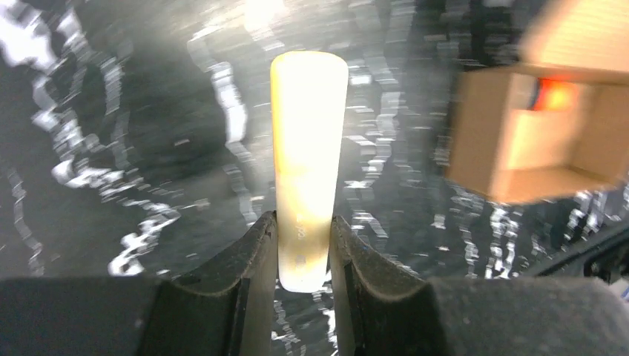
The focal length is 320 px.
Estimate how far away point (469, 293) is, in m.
0.032
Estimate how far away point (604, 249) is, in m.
0.455
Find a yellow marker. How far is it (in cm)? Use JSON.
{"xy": [308, 73], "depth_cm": 9.4}
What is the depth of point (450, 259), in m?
0.335
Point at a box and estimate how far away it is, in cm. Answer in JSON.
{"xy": [533, 153], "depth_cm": 32.7}
